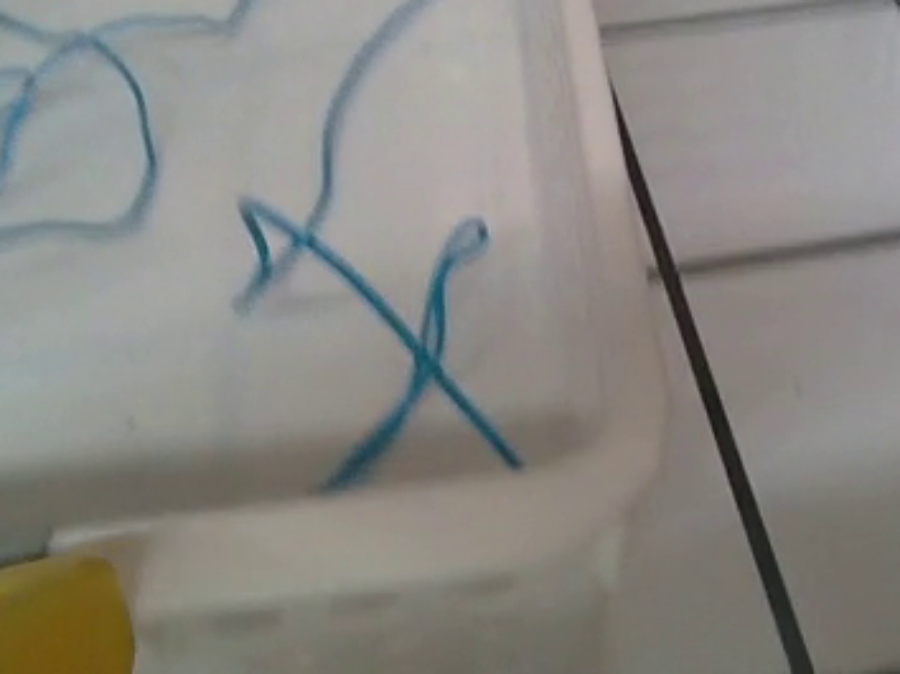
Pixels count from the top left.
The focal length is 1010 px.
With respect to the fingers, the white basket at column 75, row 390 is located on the left.
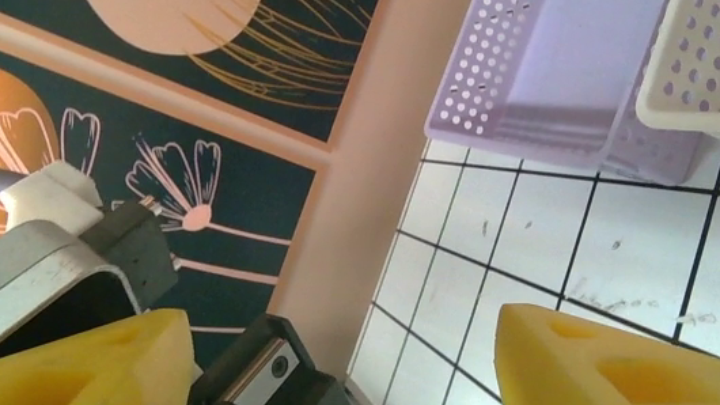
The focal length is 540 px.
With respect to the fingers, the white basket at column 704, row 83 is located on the right.
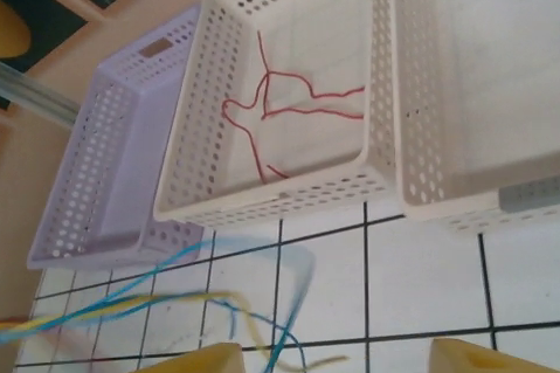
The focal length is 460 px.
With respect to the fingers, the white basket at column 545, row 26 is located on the right.
